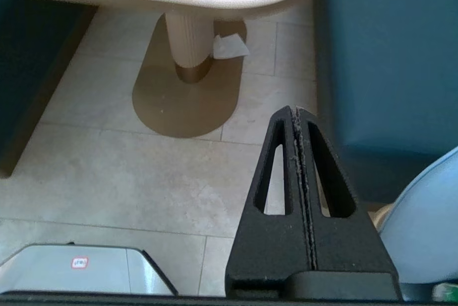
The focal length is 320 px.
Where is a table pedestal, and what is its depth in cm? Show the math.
Location: (186, 87)
Endpoints: (140, 70), (240, 82)
Apparent span = √((240 - 140)² + (82 - 70)²) = 101 px
Actual span ≈ 38.2 cm
Distance from the camera = focal length · actual span / apparent span = 320 · 38.2 / 101 = 121.0 cm
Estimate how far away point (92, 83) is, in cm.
114.3
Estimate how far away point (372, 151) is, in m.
0.684
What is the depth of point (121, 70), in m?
1.189
